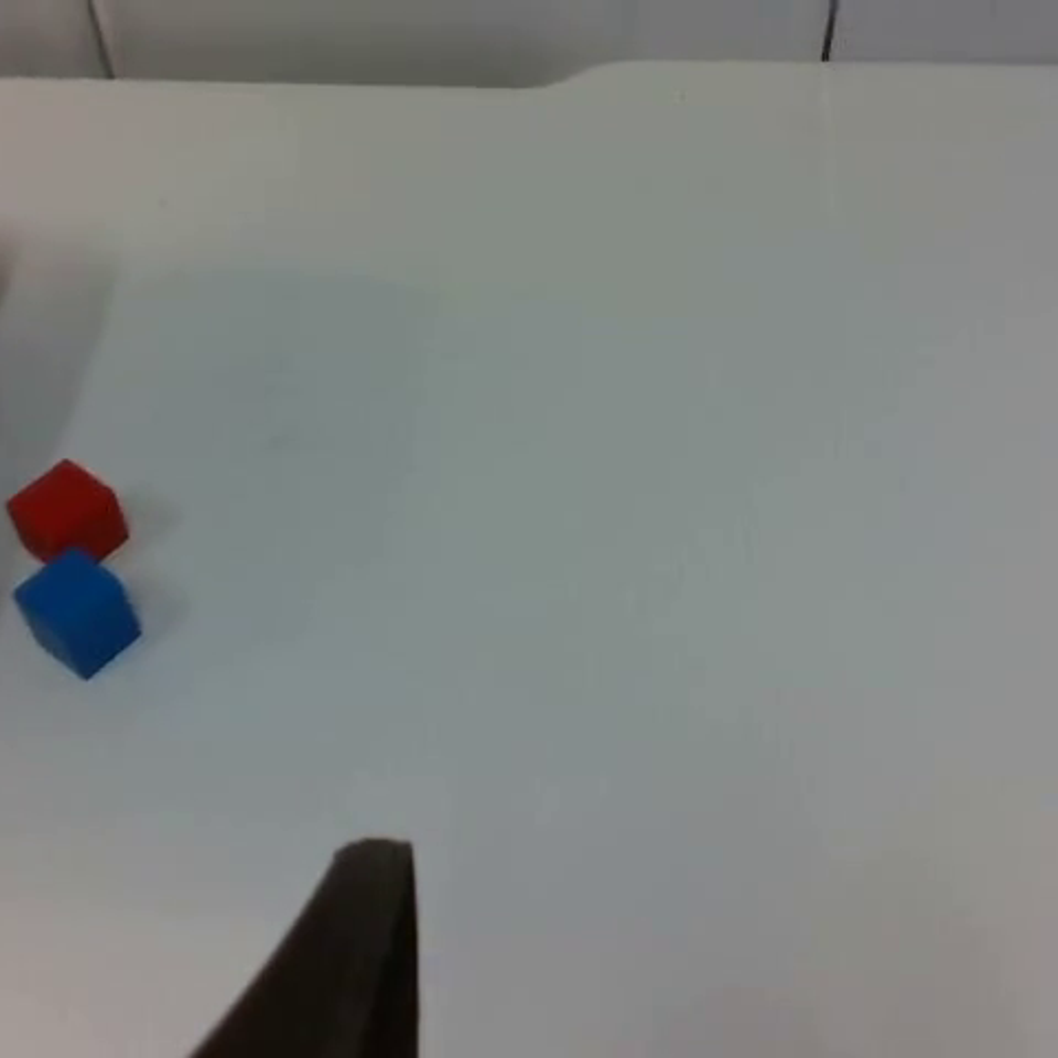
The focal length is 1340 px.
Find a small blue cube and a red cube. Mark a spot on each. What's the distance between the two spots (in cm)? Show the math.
Small blue cube: pixel (76, 607), depth: about 47.4 cm
Red cube: pixel (67, 508), depth: about 50.8 cm
Gap in the image plane: about 3.9 cm
Depth gap = 50.8 - 47.4 = 3.4 cm
Straight-line distance = sqrt(gap in the image plane^2 + depth gap^2) = sqrt(3.9^2 + 3.4^2) = 5.2 cm
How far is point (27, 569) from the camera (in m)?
0.523
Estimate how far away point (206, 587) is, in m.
0.511
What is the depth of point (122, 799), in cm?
45.3
